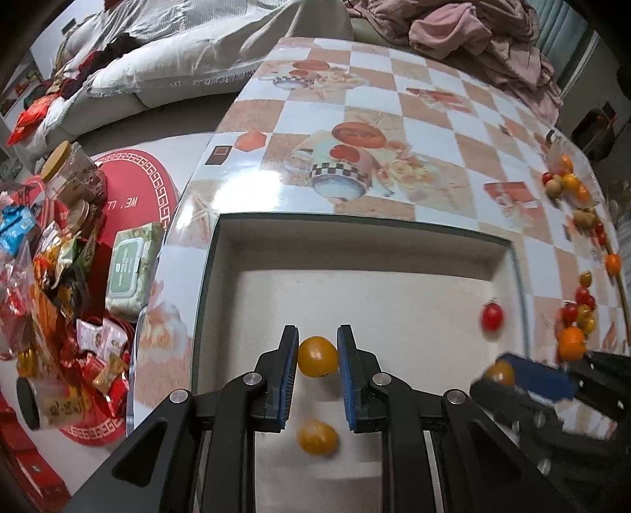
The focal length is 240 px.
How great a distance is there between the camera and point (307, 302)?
154 millimetres

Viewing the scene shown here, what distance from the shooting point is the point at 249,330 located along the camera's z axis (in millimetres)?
147

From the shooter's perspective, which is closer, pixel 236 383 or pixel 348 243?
pixel 236 383

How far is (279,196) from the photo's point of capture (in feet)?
0.597

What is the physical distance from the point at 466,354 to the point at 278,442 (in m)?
0.142

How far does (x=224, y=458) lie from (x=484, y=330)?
0.185 metres

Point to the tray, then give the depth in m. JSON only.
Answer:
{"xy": [508, 253], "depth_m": 0.142}

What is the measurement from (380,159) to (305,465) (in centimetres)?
24.6

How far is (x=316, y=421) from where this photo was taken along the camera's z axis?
128 mm

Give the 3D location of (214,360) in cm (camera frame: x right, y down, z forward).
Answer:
(-6.5, 5.7, 13.5)

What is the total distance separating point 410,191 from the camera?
0.619 feet

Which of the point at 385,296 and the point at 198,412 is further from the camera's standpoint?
the point at 385,296

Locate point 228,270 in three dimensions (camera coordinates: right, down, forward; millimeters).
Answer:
(-60, 0, 155)

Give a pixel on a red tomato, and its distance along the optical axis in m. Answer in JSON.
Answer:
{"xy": [491, 317], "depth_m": 0.140}

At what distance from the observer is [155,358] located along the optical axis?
5.47 inches

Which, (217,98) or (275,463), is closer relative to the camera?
(275,463)

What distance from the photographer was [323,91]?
234 millimetres

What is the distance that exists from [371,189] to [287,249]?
86 millimetres

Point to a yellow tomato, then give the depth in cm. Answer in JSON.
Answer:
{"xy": [318, 356], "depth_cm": 11.8}

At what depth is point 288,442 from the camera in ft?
0.402
